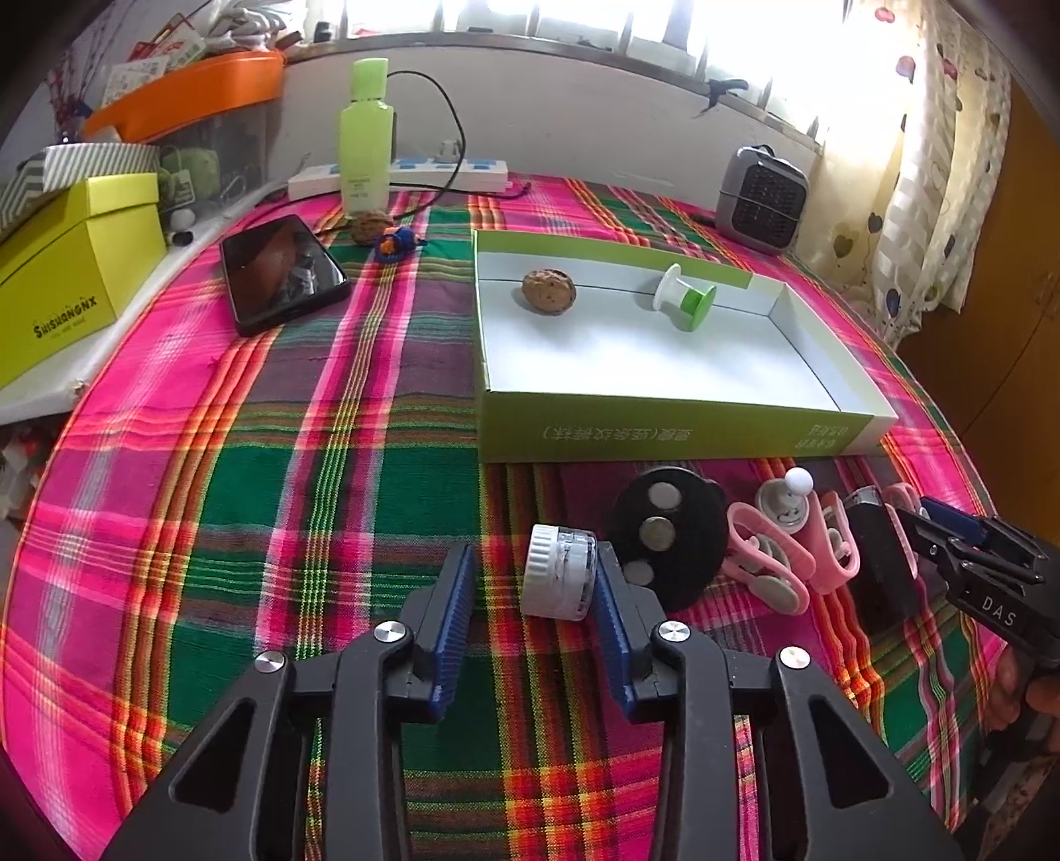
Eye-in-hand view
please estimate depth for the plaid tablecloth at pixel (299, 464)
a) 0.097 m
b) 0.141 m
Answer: b) 0.141 m
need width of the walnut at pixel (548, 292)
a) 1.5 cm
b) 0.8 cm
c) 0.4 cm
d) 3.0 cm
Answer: d) 3.0 cm
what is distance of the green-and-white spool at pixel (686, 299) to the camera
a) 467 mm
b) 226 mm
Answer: b) 226 mm
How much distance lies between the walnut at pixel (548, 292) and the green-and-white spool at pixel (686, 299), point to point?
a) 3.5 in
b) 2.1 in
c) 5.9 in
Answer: a) 3.5 in
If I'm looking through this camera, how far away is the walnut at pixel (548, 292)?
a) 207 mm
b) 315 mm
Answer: a) 207 mm
